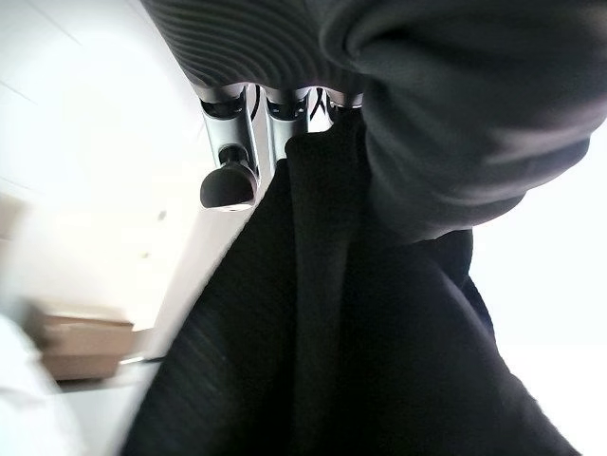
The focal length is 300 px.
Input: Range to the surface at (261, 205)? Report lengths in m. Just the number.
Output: 0.075
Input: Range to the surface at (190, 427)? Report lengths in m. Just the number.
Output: 0.047
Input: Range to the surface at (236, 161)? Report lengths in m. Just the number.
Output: 0.136
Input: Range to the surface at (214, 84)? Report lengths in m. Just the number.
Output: 0.088
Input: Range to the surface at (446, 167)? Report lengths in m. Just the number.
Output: 0.061
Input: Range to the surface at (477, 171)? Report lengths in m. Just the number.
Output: 0.061
